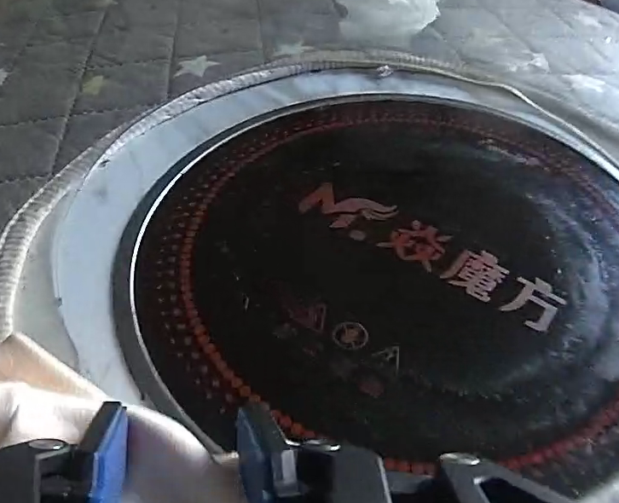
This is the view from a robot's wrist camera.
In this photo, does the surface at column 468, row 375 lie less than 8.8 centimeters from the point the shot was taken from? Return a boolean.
False
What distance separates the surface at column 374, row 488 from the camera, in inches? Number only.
3.5
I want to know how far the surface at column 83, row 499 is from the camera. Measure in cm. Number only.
9.0
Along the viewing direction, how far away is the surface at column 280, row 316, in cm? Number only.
22.0
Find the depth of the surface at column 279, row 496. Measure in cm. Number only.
9.9
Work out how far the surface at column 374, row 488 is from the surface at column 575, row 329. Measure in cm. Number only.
15.5
